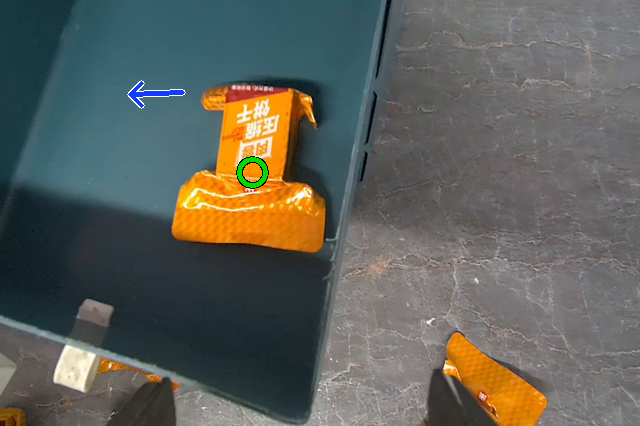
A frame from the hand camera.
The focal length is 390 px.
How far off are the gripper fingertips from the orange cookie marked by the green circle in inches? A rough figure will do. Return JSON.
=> {"result_in": 4}
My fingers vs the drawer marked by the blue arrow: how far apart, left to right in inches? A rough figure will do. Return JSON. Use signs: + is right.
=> {"right_in": -4}
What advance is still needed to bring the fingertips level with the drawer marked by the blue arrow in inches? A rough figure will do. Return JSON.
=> {"result_in": 6}
